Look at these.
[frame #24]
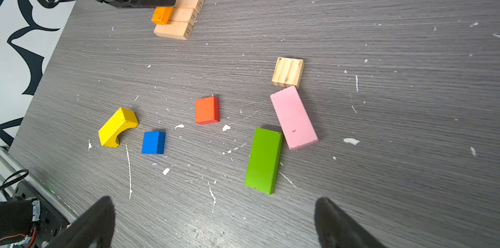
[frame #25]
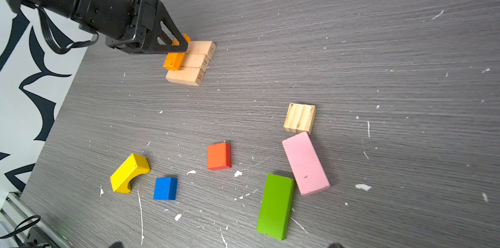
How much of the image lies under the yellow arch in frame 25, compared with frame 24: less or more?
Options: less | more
less
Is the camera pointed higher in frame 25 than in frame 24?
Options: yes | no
yes
